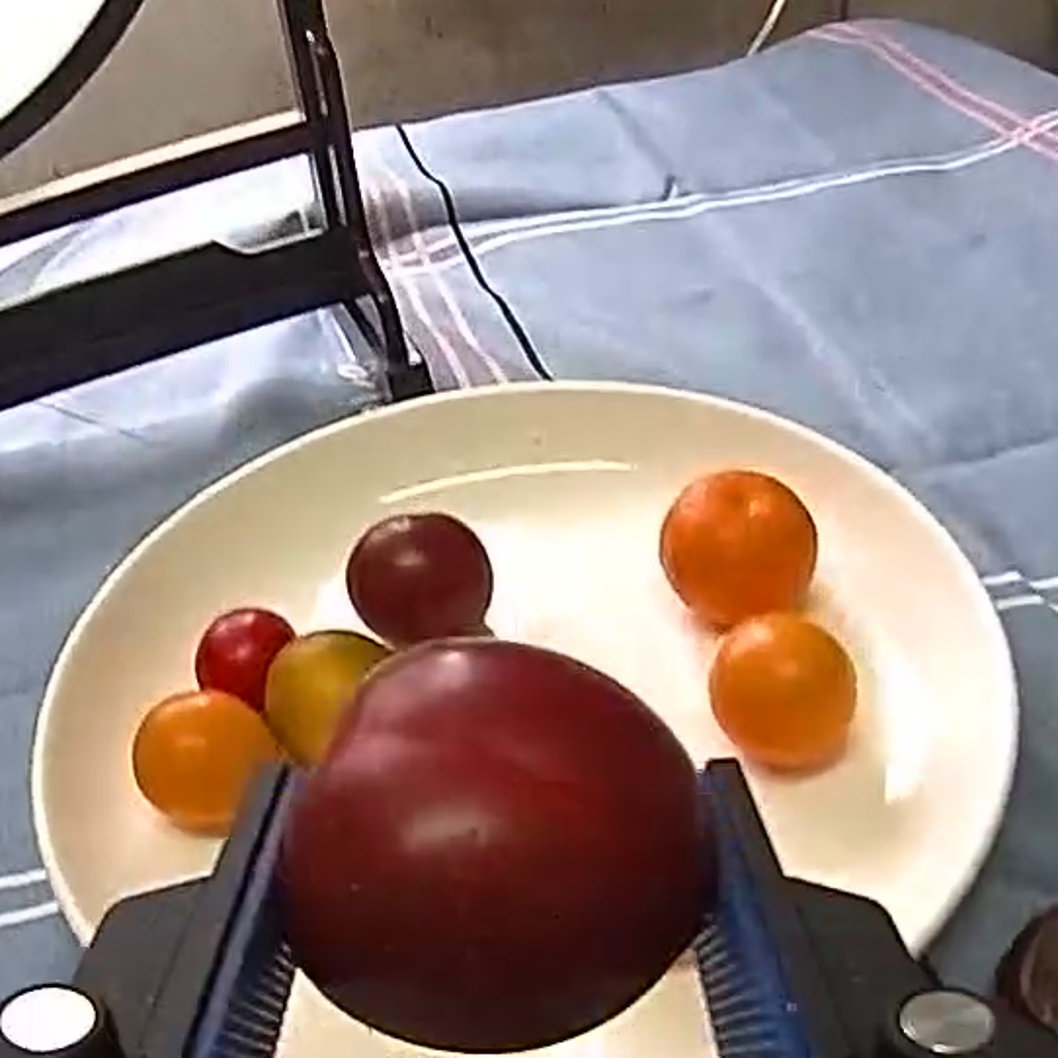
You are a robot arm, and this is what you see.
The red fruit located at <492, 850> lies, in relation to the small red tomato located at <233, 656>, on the right side of it in the image.
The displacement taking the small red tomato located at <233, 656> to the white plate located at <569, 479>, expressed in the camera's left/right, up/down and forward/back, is 9.6 cm right, 5.0 cm up and 7.4 cm forward.
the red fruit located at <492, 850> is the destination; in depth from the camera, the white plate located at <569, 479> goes closer
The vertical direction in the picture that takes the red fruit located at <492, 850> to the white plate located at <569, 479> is up.
